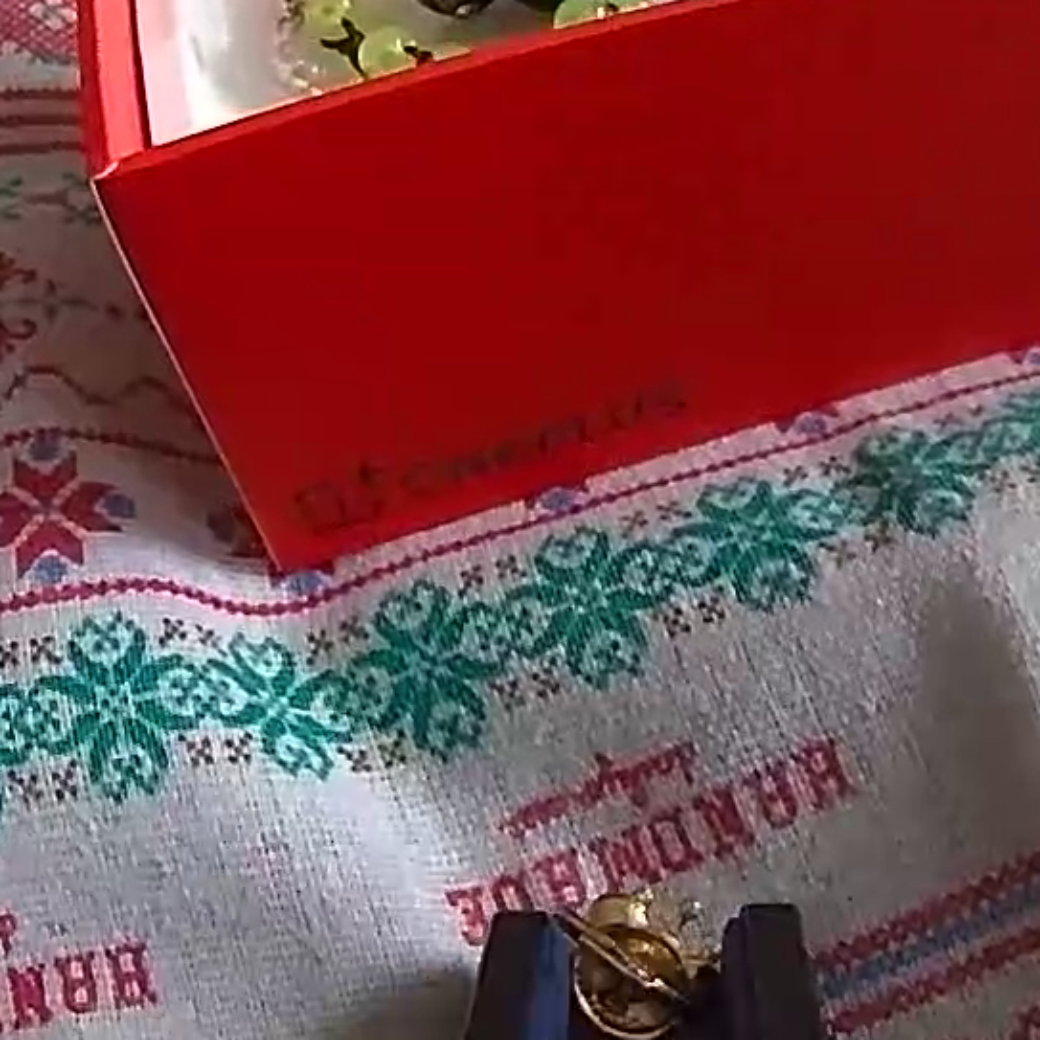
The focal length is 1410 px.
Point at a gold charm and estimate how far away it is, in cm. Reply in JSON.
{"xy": [642, 968], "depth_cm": 12.1}
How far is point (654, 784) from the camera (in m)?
0.13
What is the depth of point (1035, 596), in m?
0.14
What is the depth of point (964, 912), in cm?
12.4
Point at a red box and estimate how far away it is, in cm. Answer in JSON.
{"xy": [462, 284], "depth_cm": 12.3}
